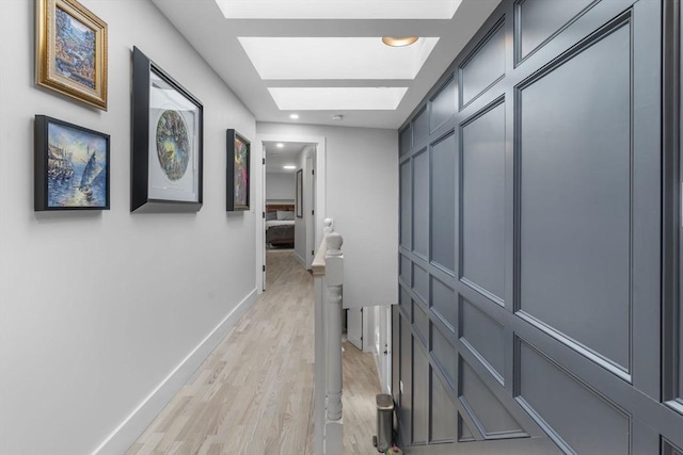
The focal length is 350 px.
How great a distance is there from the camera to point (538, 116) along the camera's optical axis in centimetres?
154

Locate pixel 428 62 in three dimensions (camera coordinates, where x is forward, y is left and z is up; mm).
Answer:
(2547, -634, 1206)

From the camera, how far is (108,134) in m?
1.48

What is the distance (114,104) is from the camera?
1550mm

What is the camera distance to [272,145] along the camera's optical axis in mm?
6457

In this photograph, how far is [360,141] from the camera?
4656 mm

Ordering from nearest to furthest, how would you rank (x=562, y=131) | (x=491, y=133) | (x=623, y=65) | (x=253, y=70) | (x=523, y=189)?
1. (x=623, y=65)
2. (x=562, y=131)
3. (x=523, y=189)
4. (x=491, y=133)
5. (x=253, y=70)

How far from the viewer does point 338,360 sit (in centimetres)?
158

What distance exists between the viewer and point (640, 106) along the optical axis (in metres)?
1.00

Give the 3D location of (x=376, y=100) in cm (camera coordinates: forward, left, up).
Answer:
(388, -39, 141)

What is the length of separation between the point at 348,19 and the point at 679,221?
1.74m

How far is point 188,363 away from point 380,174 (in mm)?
3301

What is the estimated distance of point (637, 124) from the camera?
1.02 m

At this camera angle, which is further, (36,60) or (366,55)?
(366,55)

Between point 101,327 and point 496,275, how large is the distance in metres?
1.92

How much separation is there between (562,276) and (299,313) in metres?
2.77

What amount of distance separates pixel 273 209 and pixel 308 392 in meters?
8.76

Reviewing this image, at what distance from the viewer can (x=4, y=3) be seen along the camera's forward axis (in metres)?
1.03

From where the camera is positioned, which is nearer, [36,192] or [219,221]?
[36,192]

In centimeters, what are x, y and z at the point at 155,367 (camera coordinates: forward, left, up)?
(190, 101, -76)

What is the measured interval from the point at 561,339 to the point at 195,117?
2.38 metres

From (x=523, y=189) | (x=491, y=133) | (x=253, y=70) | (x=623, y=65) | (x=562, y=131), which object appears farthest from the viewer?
(x=253, y=70)

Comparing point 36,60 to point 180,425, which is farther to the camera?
point 180,425
